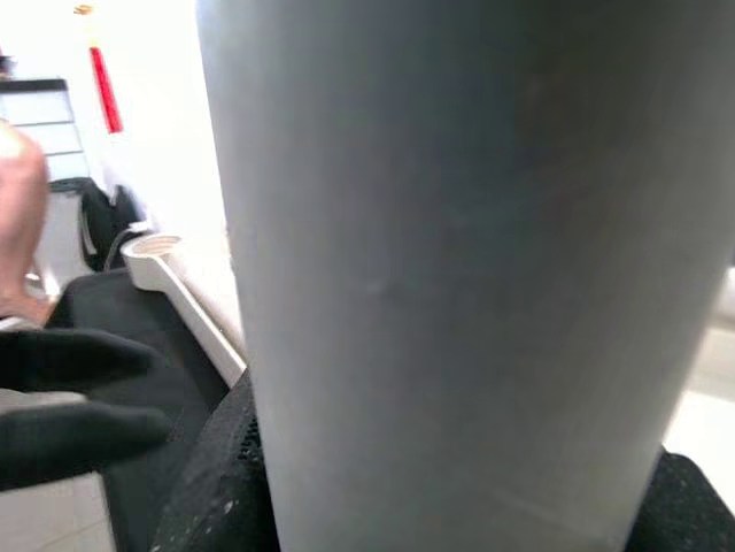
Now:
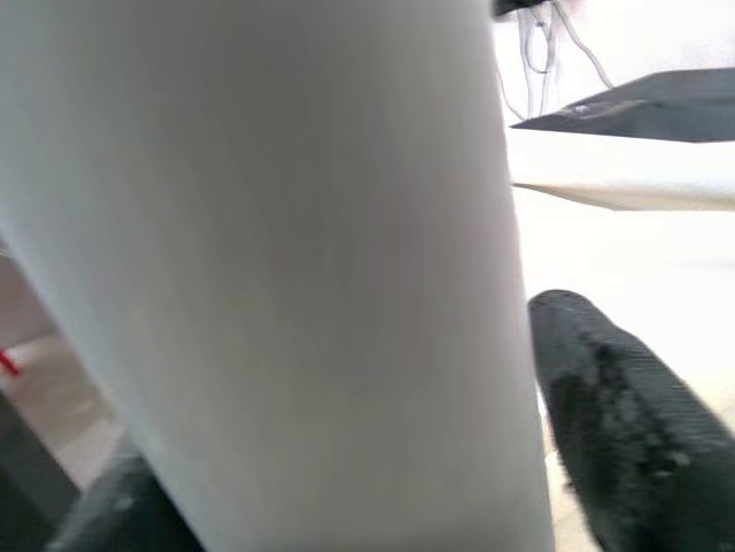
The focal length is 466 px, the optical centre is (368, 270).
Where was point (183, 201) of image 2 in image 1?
out of view
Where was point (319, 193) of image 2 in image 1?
out of view
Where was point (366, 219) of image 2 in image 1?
out of view
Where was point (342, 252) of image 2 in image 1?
out of view
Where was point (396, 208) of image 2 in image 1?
out of view
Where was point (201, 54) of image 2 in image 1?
out of view
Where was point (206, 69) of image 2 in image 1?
out of view
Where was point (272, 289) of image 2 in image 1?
out of view
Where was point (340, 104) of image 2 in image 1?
out of view
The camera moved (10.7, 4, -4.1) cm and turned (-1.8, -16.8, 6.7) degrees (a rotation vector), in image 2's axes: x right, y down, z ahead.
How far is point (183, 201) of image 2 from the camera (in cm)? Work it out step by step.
Same point in image 1: out of view, so can't triangulate
Estimated depth ≈ 4.8 cm
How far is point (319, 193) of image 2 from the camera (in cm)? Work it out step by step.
Same point in image 1: out of view, so can't triangulate
Estimated depth ≈ 4.8 cm
